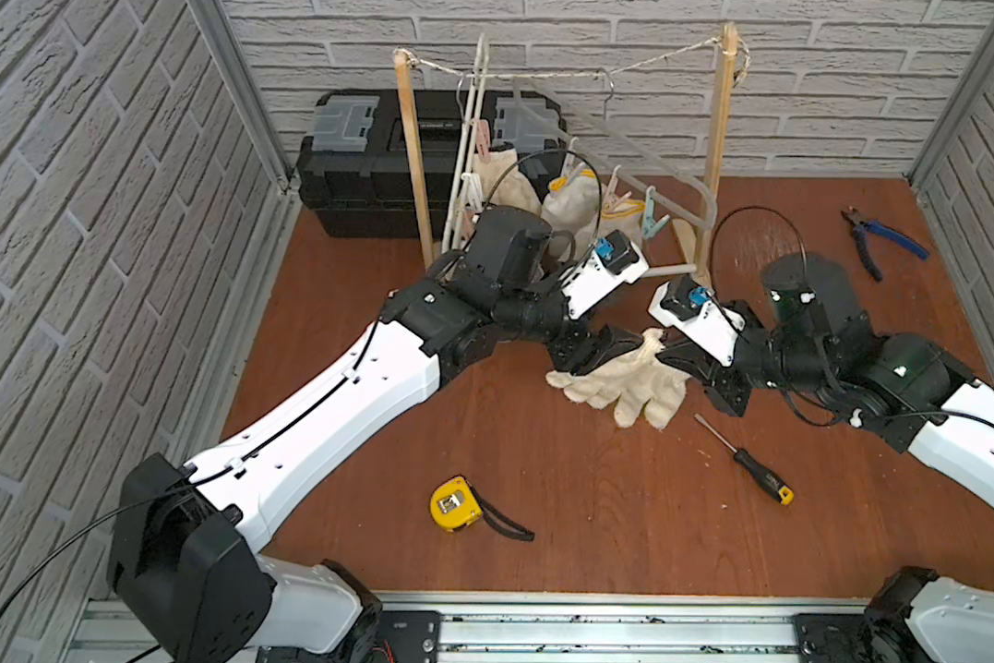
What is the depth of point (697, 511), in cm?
85.9
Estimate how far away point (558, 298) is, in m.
0.660
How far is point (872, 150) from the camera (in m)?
1.234
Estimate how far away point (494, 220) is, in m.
0.582
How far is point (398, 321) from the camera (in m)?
0.541
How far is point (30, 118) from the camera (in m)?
0.677
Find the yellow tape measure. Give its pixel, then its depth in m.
(455, 502), 0.832 m
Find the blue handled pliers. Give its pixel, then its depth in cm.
(862, 227), 114.7 cm
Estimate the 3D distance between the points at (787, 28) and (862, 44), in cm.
13.0
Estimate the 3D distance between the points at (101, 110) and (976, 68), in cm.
123.2
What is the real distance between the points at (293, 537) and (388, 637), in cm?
17.7
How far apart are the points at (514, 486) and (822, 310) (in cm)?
51.0
